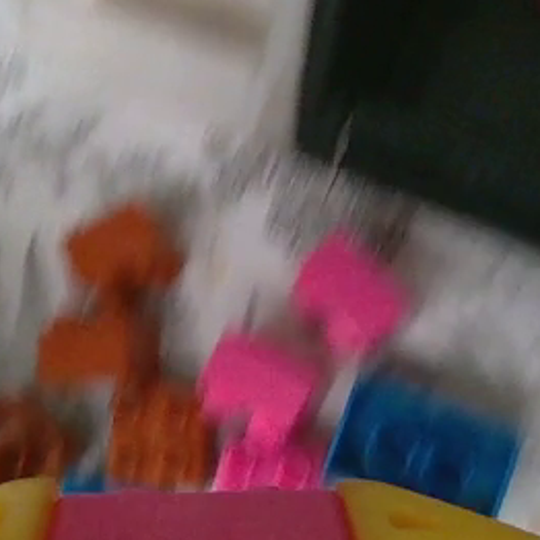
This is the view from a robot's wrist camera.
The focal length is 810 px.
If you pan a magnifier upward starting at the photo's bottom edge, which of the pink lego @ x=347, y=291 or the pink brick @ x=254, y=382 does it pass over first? the pink brick
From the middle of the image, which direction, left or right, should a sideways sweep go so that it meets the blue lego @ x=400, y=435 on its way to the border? right
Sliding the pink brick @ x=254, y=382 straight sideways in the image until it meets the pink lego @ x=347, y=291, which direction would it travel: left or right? right
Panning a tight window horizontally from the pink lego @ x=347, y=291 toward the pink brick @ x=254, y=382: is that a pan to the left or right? left
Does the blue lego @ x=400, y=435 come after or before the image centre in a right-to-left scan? before
